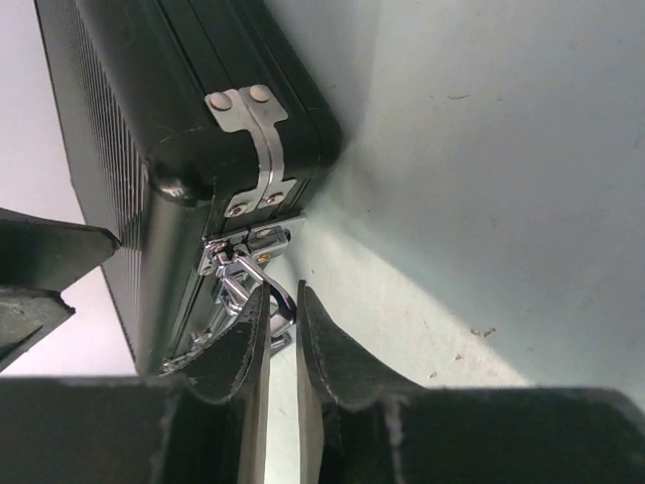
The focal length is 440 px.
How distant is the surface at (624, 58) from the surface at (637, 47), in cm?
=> 0.2 cm
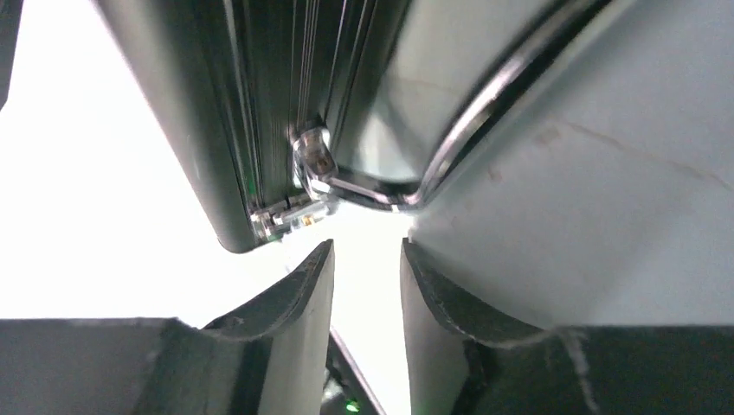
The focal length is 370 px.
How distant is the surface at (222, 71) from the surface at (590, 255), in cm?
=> 8.2 cm
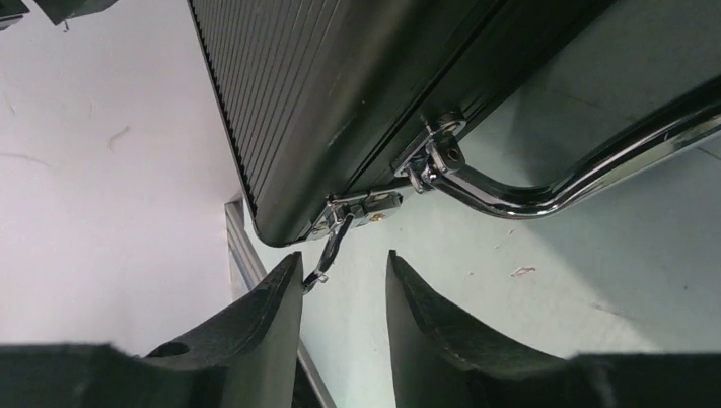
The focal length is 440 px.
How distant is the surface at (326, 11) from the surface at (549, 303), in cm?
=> 11.2 cm
